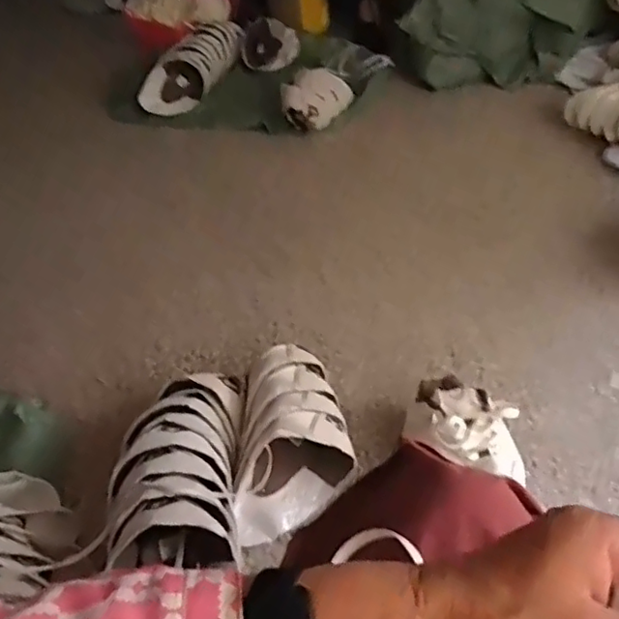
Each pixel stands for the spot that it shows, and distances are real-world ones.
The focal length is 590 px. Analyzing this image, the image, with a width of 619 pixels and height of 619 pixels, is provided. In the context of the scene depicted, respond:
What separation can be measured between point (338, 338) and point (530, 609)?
0.863 meters

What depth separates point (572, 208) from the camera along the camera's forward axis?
1.327 metres

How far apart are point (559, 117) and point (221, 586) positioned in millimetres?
1563

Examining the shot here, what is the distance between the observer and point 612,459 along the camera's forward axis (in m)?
0.886

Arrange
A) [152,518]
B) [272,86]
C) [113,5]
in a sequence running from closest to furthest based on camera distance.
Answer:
[152,518] < [272,86] < [113,5]

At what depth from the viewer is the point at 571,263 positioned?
1182 millimetres

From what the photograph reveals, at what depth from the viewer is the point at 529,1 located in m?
1.589

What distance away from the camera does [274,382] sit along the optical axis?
84.5 cm

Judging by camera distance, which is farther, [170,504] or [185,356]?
[185,356]

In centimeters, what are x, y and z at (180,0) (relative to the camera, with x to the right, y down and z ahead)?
(-41.9, -100.3, 191.9)

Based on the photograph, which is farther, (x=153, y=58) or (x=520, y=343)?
(x=153, y=58)

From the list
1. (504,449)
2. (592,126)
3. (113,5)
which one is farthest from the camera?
(113,5)

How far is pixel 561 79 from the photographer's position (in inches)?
63.63

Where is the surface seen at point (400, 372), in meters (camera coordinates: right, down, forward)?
(0.159, 0.110, 1.032)

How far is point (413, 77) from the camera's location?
1.630 m

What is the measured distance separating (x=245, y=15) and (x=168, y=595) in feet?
6.280

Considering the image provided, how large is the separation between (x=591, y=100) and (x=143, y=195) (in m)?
1.118

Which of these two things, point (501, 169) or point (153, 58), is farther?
point (153, 58)

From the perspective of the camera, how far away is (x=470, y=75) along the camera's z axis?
5.326ft

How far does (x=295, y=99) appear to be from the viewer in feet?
4.927

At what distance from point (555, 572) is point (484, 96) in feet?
5.223

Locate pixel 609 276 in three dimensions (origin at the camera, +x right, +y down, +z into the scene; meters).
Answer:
(0.582, -0.065, 1.146)

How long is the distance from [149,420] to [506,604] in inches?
25.13
